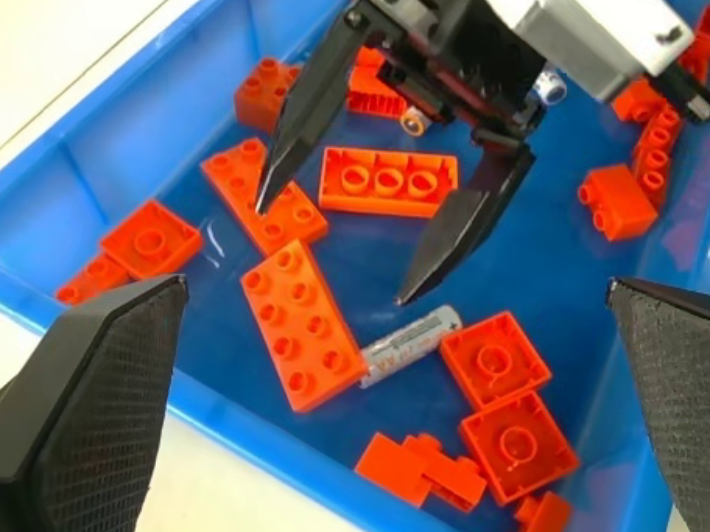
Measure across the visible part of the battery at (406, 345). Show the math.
Physical size ≈ 4.0 cm
Edges: (364, 368), (459, 317)
Size in pixels = √((459 − 364)² + (368 − 317)²) = 108 px
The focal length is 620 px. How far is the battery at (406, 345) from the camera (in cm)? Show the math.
Depth = focal length × physical size / size in pixels = 620 × 4.0 / 108 = 23.0 cm
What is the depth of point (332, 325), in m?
0.224
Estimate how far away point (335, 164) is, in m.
0.275
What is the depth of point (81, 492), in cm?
6.4
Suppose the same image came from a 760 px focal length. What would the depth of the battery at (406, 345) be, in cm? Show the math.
Depth = focal length × physical size / size in pixels = 760 × 4.0 / 108 = 28.1 cm
